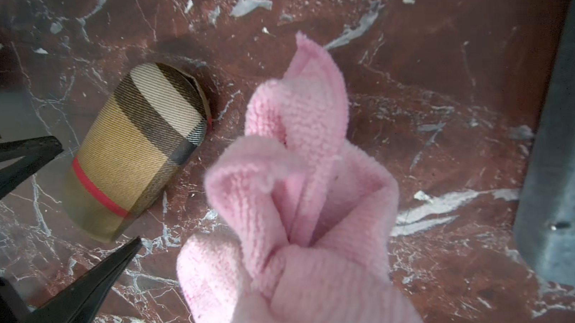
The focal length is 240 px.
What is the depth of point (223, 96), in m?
0.163
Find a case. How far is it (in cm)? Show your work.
Pixel: (134, 149)
Endpoints: (95, 120), (171, 178)
Size in the image = sqrt((171 - 95)^2 + (178 - 120)^2) = 96 px
True size: about 5.8 cm
Depth = focal length * true size / size in the image = 240 * 5.8 / 96 = 14.5 cm
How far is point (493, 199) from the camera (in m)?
0.136
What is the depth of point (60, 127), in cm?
21.6
